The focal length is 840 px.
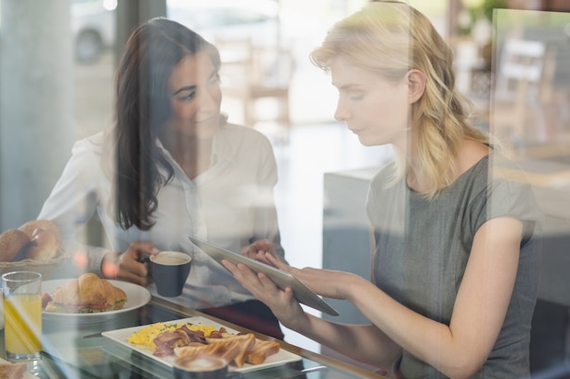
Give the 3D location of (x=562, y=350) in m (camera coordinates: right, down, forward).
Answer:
(0.41, 0.24, 1.24)

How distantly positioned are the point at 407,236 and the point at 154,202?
22.8 inches

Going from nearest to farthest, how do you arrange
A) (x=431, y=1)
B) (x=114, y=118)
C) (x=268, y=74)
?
1. (x=431, y=1)
2. (x=268, y=74)
3. (x=114, y=118)

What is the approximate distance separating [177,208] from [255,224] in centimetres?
19

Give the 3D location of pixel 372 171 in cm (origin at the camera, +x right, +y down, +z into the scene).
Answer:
(13, -3, 127)

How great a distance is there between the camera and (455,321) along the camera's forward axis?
1.24 metres

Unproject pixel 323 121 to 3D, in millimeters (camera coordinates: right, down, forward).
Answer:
(60, -105, 1295)

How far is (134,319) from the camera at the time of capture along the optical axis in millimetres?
1335

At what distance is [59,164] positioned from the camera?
179cm

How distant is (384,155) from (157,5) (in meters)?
0.57

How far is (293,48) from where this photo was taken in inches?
52.1

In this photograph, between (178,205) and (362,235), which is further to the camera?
(178,205)

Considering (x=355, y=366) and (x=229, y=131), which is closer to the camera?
(x=355, y=366)

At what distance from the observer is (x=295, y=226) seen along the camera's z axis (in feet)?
4.62

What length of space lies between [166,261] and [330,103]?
545mm

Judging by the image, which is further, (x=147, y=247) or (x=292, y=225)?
(x=147, y=247)

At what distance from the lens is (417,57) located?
1.19 m

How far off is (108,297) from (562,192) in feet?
2.50

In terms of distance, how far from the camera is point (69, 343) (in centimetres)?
133

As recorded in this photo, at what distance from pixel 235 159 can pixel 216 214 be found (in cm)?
11

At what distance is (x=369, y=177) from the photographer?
127 centimetres

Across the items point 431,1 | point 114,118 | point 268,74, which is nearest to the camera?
point 431,1

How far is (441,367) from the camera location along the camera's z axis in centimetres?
126
